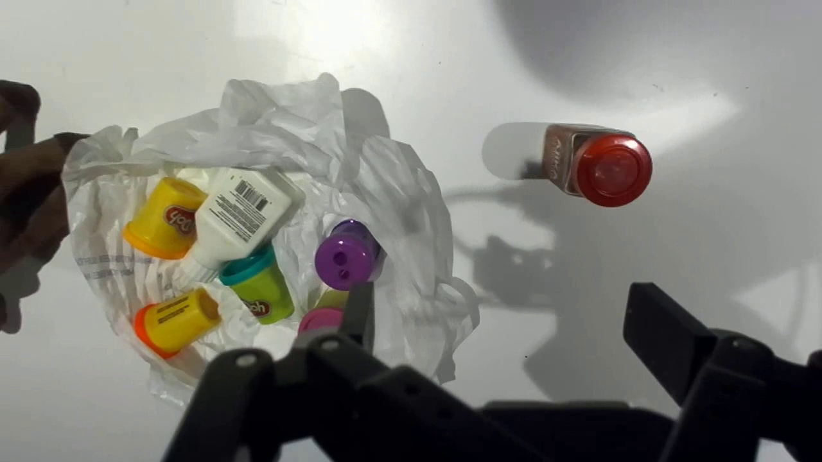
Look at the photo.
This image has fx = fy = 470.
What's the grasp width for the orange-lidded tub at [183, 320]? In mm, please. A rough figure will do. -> 43 mm
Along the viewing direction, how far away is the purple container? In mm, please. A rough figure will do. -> 365 mm
